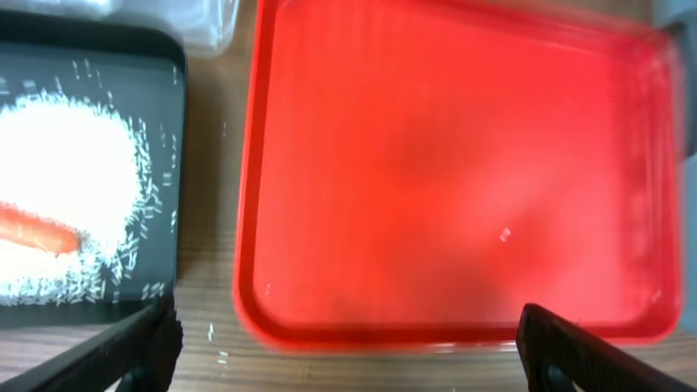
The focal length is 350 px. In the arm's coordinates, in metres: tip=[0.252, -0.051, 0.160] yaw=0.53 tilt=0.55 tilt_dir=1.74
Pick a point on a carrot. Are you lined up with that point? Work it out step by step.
Carrot: pixel (27, 230)
Where the gripper would land: (298, 254)
Error right in the picture ≈ -0.163 m
Error up in the picture ≈ 0.019 m
Picture right, in the arm's axes = (cos(yaw), sin(yaw)) = (cos(0.53), sin(0.53)) = (0.863, 0.506)
Picture up, in the arm's axes = (-sin(yaw), cos(yaw)) = (-0.506, 0.863)
Move = error right * picture right + error up * picture up = -0.163 * (0.863, 0.506) + 0.019 * (-0.506, 0.863) = (-0.150, -0.066) m
New position = tip + move = (0.252, -0.051) + (-0.150, -0.066) = (0.102, -0.117) m
Distance to move = sqrt((-0.150)^2 + (-0.066)^2) = 0.164 m
Lined up (within 0.02 m)? 0.164 >= 0.02, so no
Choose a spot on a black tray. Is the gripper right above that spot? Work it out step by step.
Black tray: pixel (134, 53)
Where the gripper would land: (298, 254)
Error right in the picture ≈ -0.117 m
Error up in the picture ≈ 0.141 m
Picture right, in the arm's axes = (cos(yaw), sin(yaw)) = (cos(0.53), sin(0.53)) = (0.863, 0.506)
Picture up, in the arm's axes = (-sin(yaw), cos(yaw)) = (-0.506, 0.863)
Move = error right * picture right + error up * picture up = -0.117 * (0.863, 0.506) + 0.141 * (-0.506, 0.863) = (-0.172, 0.062) m
New position = tip + move = (0.252, -0.051) + (-0.172, 0.062) = (0.080, 0.011) m
Distance to move = sqrt((-0.172)^2 + 0.062^2) = 0.183 m
Lined up (within 0.02 m)? 0.183 >= 0.02, so no
